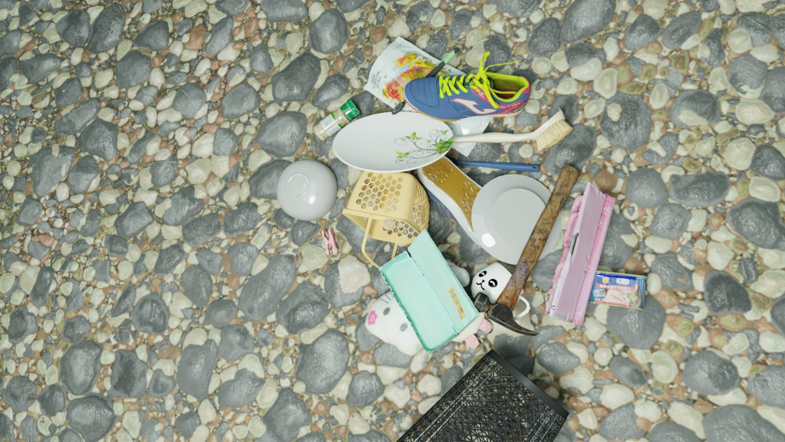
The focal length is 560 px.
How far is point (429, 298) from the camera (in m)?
0.98
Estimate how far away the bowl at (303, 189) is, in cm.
119.8
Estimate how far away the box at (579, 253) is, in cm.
96.6
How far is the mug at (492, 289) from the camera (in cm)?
102.2
